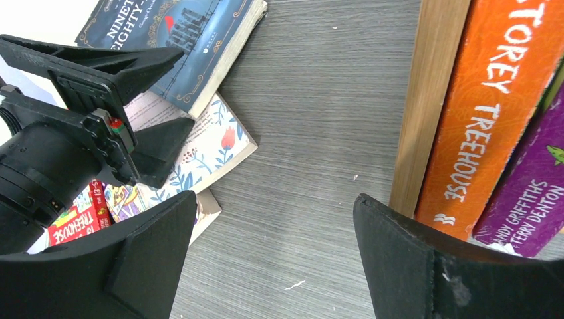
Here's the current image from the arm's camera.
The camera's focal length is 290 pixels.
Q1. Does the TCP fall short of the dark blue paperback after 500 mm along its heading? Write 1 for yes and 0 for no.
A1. 0

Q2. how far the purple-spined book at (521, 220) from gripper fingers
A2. Approximately 105 mm.

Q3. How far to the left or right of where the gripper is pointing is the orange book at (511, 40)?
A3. Right: 63 mm.

